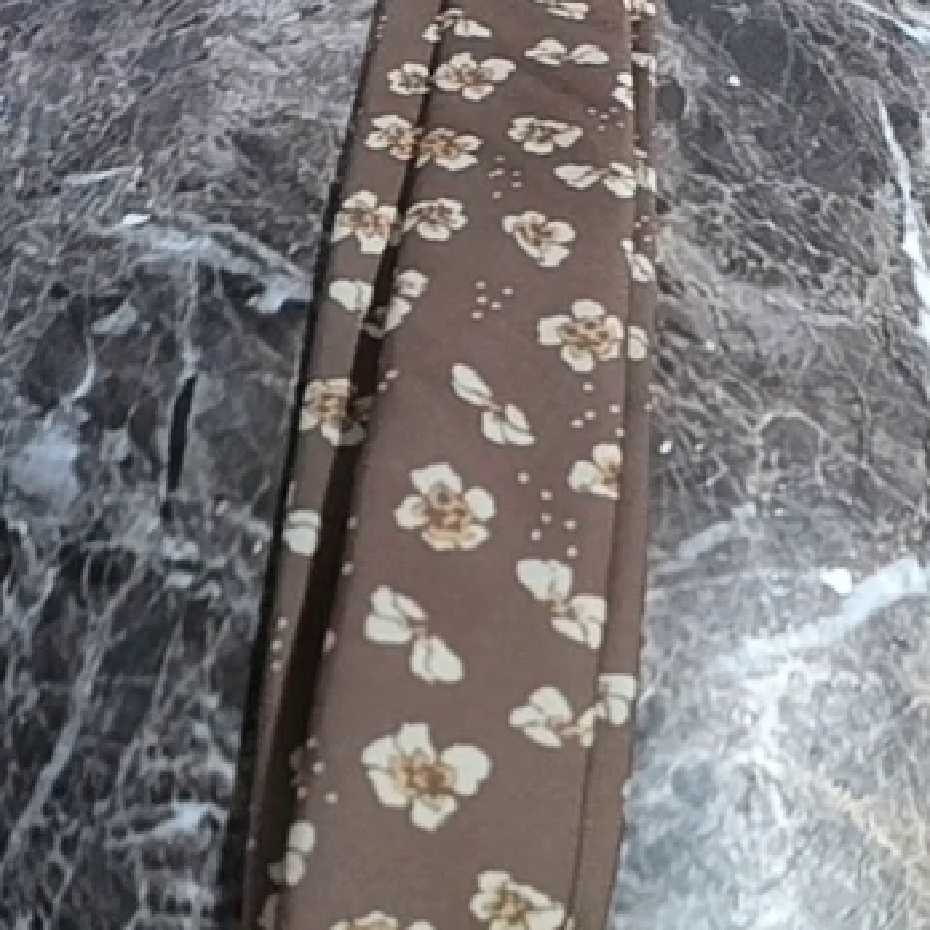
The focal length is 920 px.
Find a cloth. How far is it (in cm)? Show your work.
Pixel: (455, 610)
Opposite edges: (277, 567), (639, 602)
Span in pixels = √((639 − 277)² + (602 − 567)²) = 364 px
Actual span ≈ 4.5 cm
Depth = focal length × actual span ÷ span in pixels = 920 × 4.5 ÷ 364 = 11.4 cm
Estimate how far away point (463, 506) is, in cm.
10.9
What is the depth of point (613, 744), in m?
0.106
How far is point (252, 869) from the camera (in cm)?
10.3
